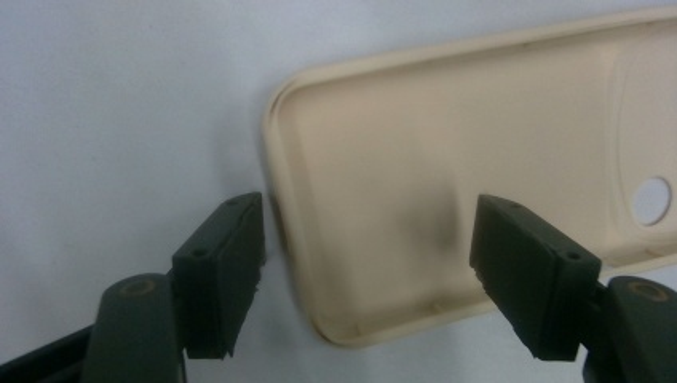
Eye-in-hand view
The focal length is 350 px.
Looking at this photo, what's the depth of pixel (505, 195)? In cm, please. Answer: 11.3 cm
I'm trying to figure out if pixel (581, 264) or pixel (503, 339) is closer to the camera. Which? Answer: pixel (581, 264)
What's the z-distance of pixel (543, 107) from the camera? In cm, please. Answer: 11.3 cm
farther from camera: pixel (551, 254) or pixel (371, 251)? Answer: pixel (371, 251)
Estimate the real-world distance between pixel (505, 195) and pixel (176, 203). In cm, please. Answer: 10.2 cm
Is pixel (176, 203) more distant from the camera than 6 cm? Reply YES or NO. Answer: YES
